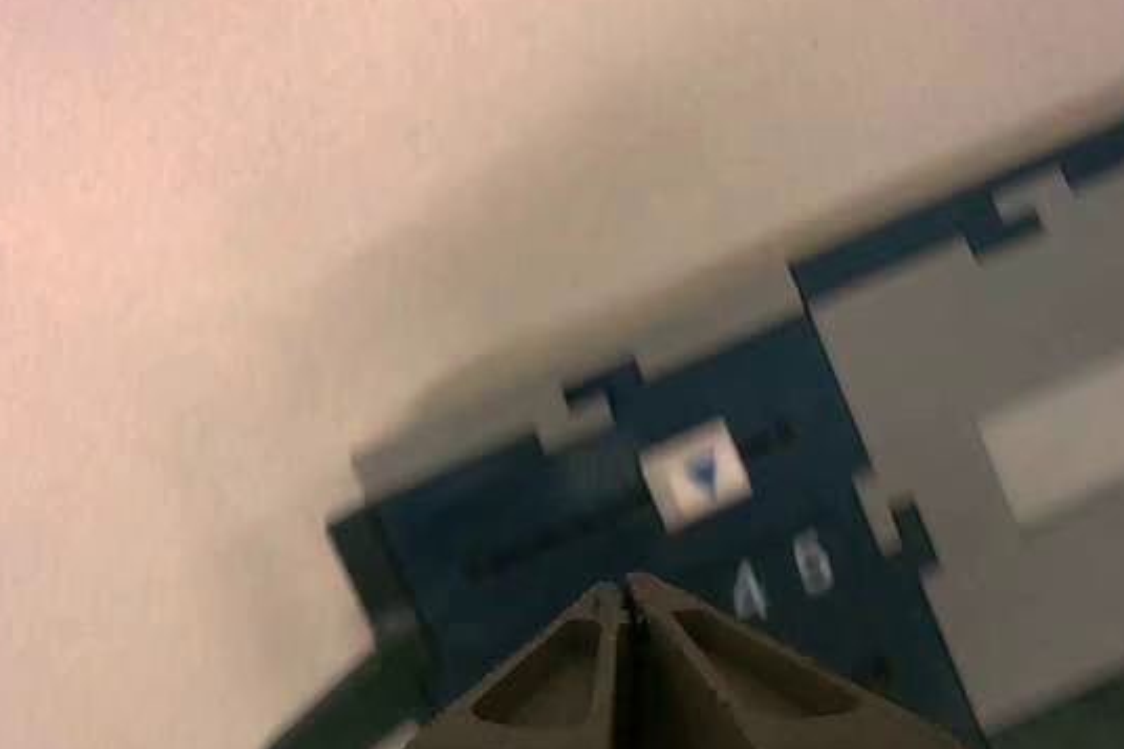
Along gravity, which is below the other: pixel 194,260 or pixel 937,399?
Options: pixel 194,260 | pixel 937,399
pixel 194,260

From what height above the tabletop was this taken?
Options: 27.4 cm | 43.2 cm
27.4 cm

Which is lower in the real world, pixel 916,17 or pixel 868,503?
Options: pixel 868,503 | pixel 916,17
pixel 916,17

